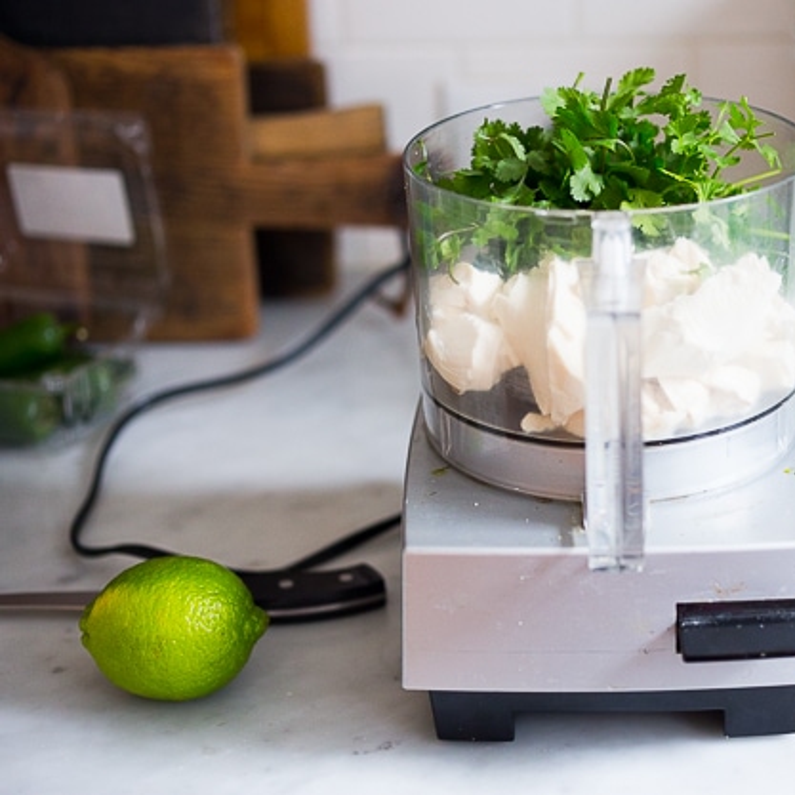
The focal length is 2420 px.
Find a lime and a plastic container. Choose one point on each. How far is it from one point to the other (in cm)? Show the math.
Lime: at (172, 628), depth ≈ 99.7 cm
Plastic container: at (563, 290), depth ≈ 95.9 cm
Offset across the image ≈ 21.2 cm
Depth offset = 99.7 − 95.9 = 3.8 cm
Straight-line distance = √(offset across the image² + depth offset²) = √(21.2² + 3.8²) = 21.5 cm
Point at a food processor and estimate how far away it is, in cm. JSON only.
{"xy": [614, 454], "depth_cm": 93.7}
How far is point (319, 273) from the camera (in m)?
1.46
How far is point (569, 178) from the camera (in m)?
0.99
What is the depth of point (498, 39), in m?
1.41
